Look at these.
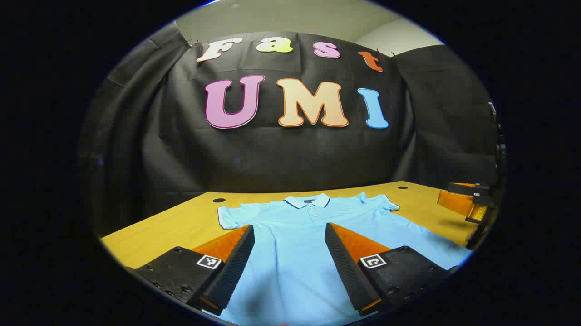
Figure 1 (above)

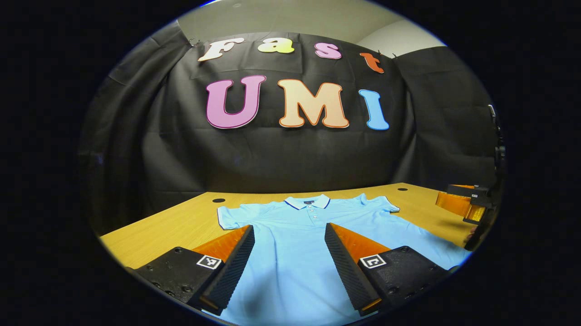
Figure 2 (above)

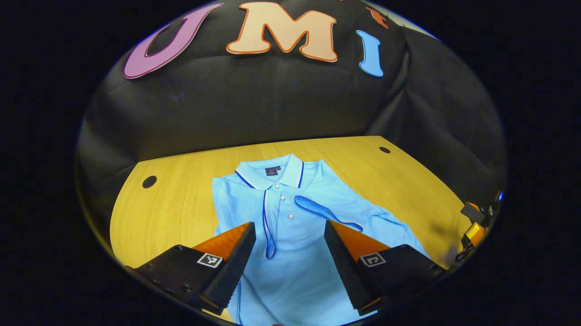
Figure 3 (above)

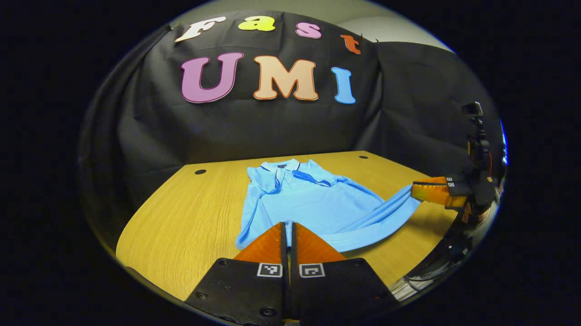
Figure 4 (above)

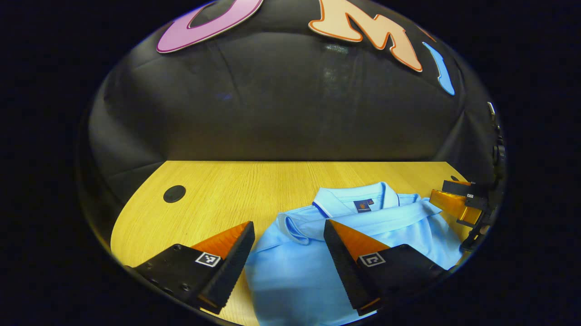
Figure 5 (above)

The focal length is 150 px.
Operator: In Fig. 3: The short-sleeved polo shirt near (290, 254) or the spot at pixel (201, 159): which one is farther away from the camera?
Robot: spot at pixel (201, 159)
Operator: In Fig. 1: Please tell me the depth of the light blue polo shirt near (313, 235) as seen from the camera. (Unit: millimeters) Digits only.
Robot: 252
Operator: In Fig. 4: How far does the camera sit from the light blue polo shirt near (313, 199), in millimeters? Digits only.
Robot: 351
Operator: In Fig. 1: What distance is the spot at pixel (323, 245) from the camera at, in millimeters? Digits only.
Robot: 216
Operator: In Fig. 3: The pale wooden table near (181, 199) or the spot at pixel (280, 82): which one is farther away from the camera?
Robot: spot at pixel (280, 82)
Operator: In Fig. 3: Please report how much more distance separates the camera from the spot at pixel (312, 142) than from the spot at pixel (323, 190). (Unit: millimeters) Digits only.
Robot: 185
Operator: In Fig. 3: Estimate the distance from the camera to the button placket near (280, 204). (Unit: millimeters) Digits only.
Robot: 242
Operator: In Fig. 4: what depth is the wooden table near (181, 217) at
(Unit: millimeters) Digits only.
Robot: 254
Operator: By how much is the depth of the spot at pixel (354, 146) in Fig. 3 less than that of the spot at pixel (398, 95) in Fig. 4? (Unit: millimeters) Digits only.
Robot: 191
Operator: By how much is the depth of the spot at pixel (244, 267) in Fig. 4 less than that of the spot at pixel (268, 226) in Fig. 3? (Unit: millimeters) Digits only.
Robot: 140
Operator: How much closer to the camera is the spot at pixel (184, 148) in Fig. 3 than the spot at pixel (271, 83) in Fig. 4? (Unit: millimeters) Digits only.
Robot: 233
